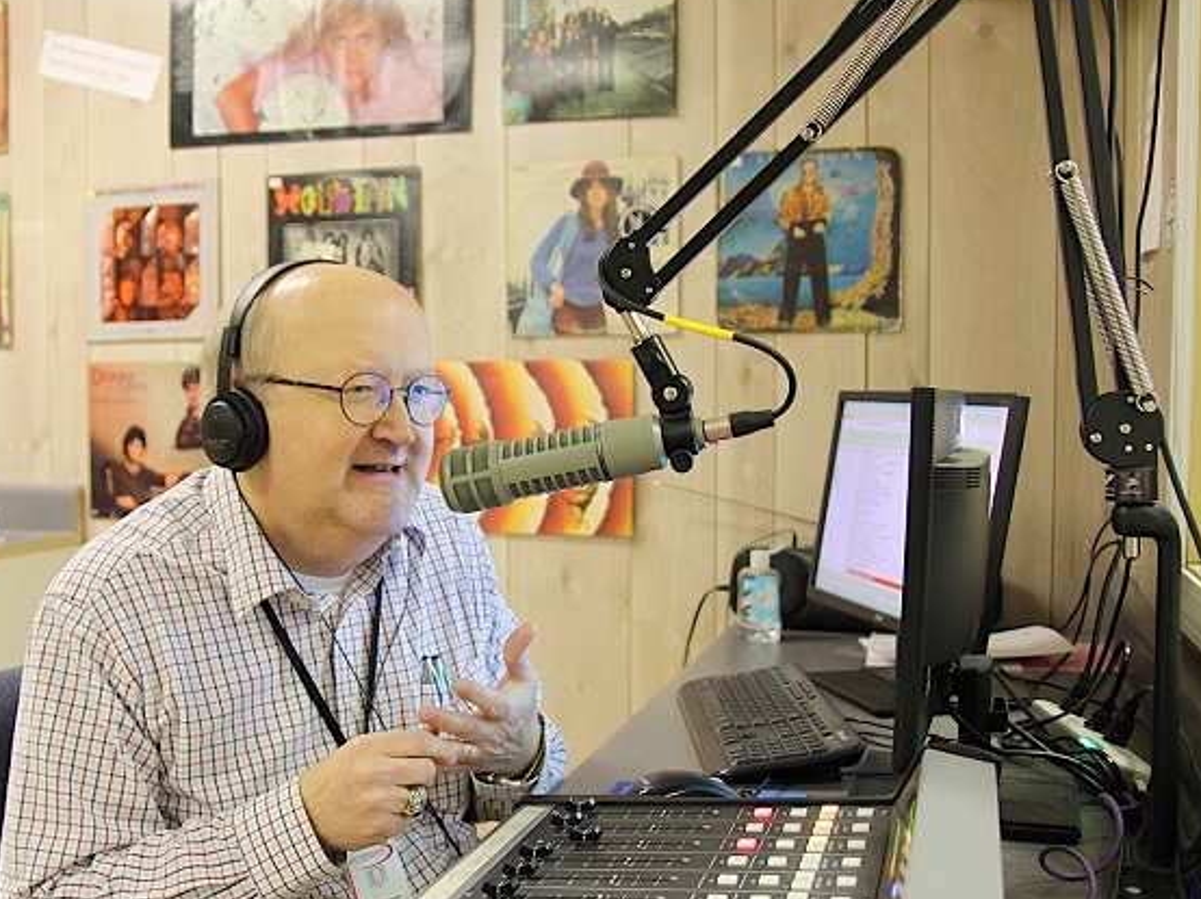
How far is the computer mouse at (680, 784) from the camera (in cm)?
114.7
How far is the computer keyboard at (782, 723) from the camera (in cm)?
145.3
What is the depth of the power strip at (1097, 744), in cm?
129.3
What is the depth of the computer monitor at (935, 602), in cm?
105.2
